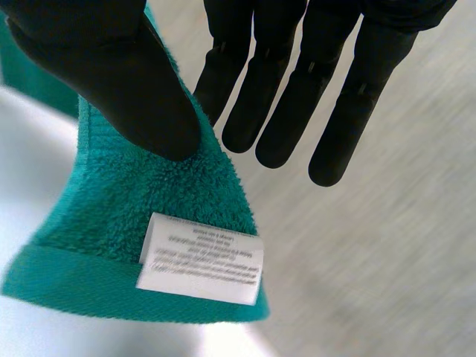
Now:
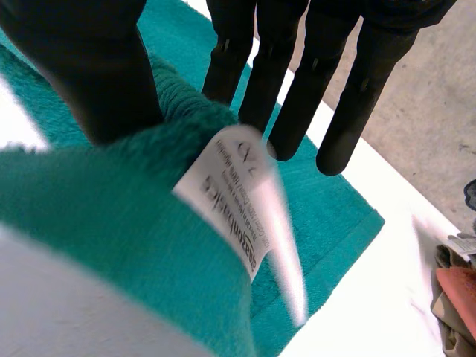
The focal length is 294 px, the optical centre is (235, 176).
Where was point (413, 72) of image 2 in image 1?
[281, 260]
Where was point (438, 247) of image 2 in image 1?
out of view
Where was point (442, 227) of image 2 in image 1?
out of view
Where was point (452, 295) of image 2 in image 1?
out of view
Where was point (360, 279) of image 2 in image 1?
out of view
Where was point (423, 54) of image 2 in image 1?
[288, 245]
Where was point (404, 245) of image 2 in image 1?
out of view
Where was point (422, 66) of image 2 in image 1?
[288, 256]
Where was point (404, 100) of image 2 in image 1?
[275, 285]
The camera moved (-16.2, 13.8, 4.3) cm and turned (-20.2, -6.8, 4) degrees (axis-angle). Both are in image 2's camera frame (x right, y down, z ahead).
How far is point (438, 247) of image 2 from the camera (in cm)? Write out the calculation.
In image 1: out of view, so can't triangulate
Depth by eye ≈ 35.6 cm
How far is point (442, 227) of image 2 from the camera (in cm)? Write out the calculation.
In image 1: out of view, so can't triangulate
Depth by eye ≈ 45.8 cm
